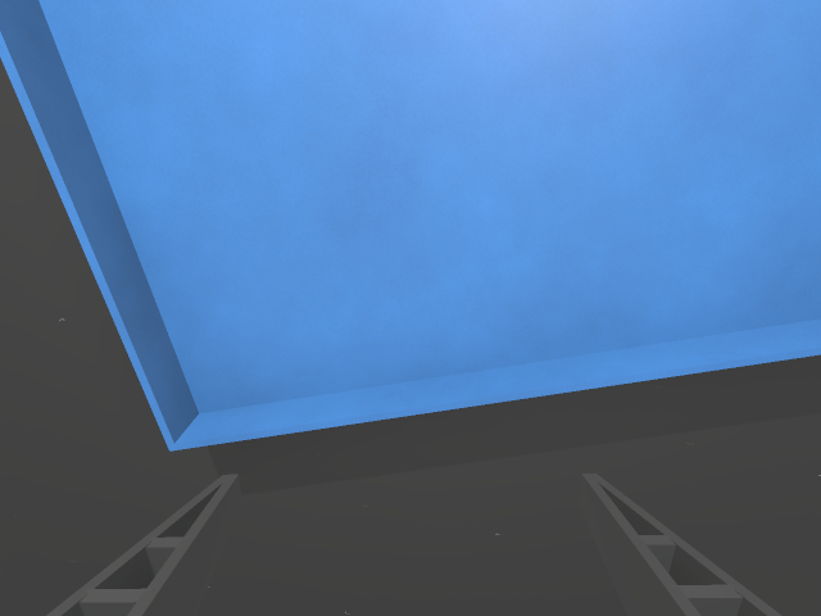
The z-distance from the camera to pixel (758, 280) is 0.185 m.
Distance from the fingertips to the tray at pixel (429, 195): 0.115 m.
From the hand's current position, pixel (758, 280) is to the right.
Taken left-right from the claw, pixel (435, 390) is located 0.012 m right.
